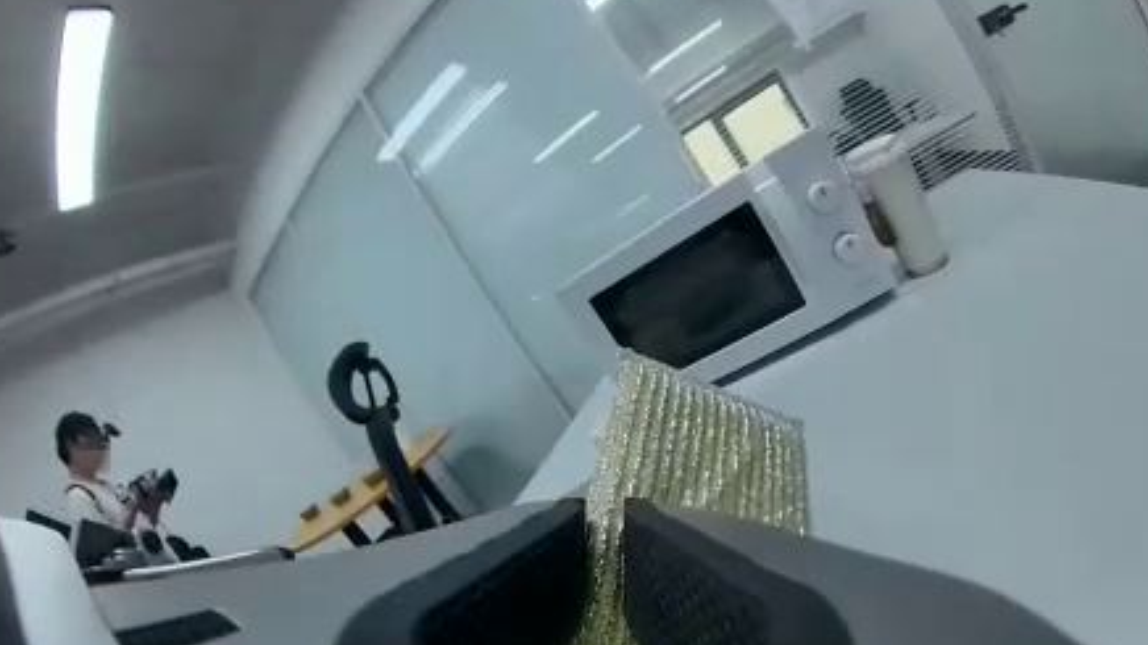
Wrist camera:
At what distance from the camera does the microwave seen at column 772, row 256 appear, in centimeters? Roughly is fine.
48 cm

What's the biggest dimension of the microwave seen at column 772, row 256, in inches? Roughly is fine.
15 in

